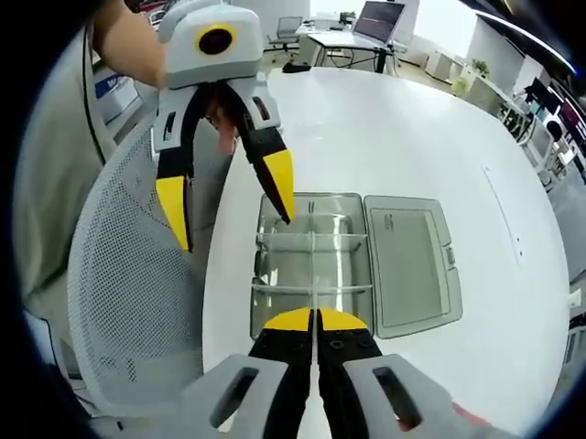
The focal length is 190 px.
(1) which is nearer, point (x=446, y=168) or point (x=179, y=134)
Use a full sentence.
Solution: Depth-wise, of point (x=446, y=168) and point (x=179, y=134), the nearer is point (x=179, y=134).
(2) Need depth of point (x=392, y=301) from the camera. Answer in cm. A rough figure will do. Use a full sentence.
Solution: Point (x=392, y=301) lies at roughly 19 cm from the camera.
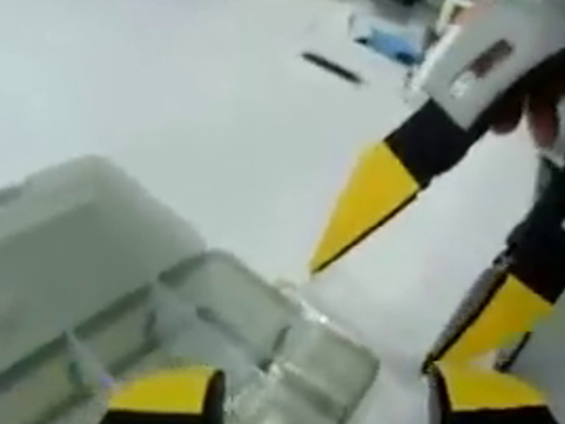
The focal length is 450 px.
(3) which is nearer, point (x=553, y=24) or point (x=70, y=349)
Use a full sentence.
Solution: Depth-wise, of point (x=553, y=24) and point (x=70, y=349), the nearer is point (x=553, y=24).
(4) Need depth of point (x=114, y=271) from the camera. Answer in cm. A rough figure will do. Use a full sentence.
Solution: Point (x=114, y=271) lies at roughly 26 cm from the camera.
